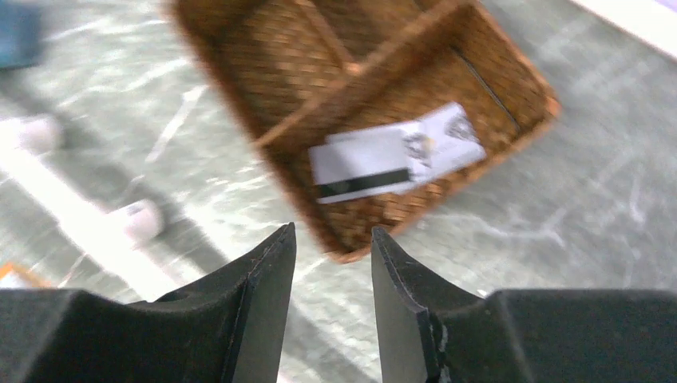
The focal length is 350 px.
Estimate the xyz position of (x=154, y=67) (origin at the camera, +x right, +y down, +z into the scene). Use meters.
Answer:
(-0.201, -0.129, 0.363)

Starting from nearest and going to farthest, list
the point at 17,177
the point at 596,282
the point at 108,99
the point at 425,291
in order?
the point at 425,291 < the point at 596,282 < the point at 17,177 < the point at 108,99

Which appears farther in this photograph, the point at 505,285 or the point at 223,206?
the point at 223,206

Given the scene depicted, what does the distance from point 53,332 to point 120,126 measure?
403 mm

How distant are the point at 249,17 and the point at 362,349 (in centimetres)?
33.9

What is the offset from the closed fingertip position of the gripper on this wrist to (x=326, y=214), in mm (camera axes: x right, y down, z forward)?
(-12, 4, 172)

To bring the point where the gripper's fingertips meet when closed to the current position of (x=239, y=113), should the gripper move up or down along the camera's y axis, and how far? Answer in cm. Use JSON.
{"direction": "up", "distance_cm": 7.9}

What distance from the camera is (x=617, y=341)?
3.0 centimetres

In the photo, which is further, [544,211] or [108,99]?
[108,99]

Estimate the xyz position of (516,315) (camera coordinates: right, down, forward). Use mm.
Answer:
(16, 12, 32)

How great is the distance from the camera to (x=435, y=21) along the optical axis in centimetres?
24.8

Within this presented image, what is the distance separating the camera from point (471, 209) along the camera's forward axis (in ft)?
0.999

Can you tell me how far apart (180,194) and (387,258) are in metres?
0.304

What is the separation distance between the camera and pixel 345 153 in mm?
322

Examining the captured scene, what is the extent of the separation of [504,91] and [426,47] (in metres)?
0.075

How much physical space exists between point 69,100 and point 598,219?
0.538 metres

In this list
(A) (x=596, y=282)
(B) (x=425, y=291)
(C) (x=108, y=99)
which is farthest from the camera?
(C) (x=108, y=99)

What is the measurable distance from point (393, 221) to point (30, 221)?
39.1 centimetres

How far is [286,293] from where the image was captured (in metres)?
0.123

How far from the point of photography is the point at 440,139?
30.8 centimetres

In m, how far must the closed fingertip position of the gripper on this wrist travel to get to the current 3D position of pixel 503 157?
0.143

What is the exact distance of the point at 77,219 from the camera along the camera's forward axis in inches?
11.53

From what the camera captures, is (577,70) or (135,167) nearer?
(577,70)

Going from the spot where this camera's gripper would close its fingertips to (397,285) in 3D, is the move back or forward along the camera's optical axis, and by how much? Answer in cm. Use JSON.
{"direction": "back", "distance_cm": 6.7}

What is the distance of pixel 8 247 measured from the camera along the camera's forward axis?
1.232 feet

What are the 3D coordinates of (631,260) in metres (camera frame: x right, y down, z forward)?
(0.236, 0.058, 0.283)

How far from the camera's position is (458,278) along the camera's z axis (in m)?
0.303
